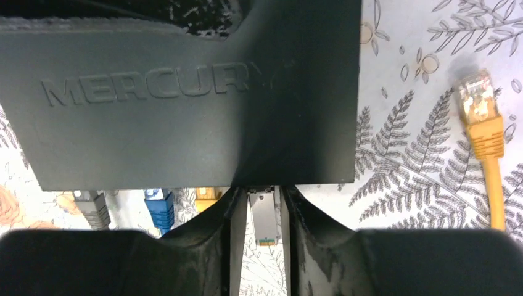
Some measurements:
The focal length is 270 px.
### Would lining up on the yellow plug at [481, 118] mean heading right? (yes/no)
yes

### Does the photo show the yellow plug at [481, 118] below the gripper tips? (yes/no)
no

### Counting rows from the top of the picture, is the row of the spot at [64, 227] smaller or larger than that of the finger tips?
larger

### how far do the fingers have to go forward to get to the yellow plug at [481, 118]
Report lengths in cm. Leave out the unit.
0.8

